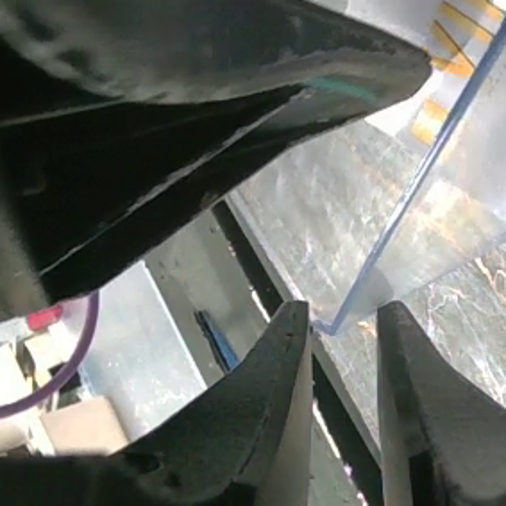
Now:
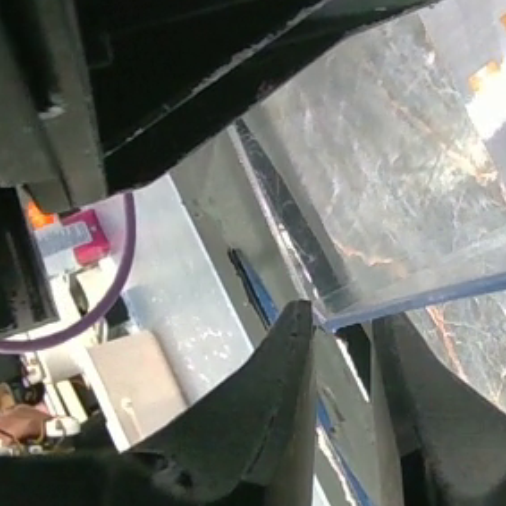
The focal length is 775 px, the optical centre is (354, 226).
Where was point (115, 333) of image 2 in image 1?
[66, 400]
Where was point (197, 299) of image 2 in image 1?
[158, 361]
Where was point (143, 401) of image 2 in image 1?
hidden
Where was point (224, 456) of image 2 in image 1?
on the gripper
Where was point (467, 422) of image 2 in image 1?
on the gripper
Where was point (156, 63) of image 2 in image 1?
moved
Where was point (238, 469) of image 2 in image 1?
on the gripper
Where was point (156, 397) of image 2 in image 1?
hidden
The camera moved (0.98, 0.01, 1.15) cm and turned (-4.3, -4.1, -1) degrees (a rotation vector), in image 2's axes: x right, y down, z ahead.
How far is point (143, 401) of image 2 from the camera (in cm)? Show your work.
Same point in image 1: hidden, so can't triangulate
Depth ≈ 66.7 cm
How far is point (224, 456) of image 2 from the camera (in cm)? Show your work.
Same point in image 1: it moves with the camera, so can't triangulate
Depth ≈ 7.5 cm
